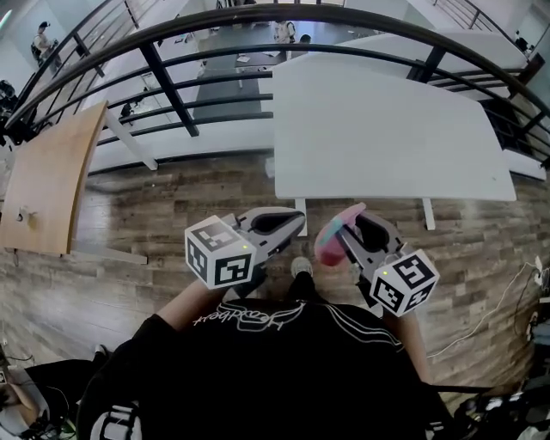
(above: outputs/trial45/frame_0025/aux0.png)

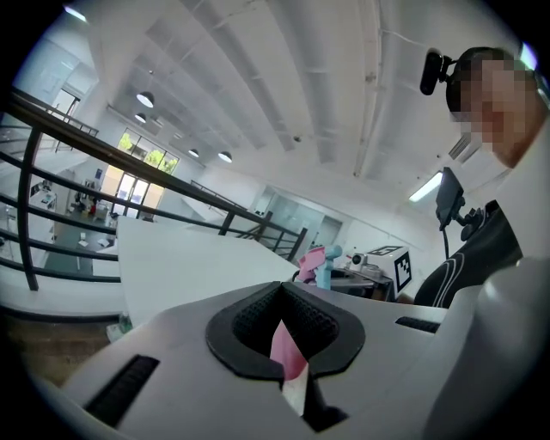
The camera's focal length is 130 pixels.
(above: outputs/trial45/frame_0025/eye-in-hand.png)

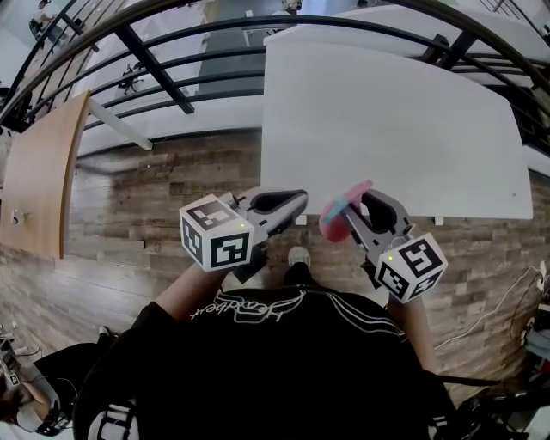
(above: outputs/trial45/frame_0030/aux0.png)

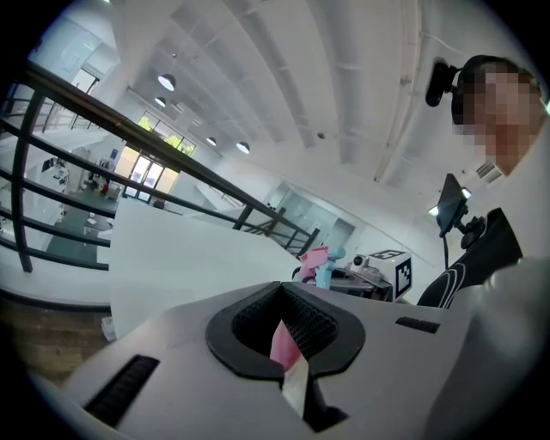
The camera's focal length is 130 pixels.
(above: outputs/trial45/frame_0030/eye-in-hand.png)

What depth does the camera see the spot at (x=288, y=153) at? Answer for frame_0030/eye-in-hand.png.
The spot at (x=288, y=153) is at a depth of 5.26 meters.
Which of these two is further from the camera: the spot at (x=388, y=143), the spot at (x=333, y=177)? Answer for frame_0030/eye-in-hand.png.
Of the spot at (x=388, y=143) and the spot at (x=333, y=177), the camera is farther from the spot at (x=333, y=177).
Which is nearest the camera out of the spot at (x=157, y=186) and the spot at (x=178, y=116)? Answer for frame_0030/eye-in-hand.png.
Between the spot at (x=157, y=186) and the spot at (x=178, y=116), the one closer to the camera is the spot at (x=178, y=116).
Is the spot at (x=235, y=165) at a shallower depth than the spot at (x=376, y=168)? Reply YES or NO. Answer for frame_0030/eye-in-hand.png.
NO.
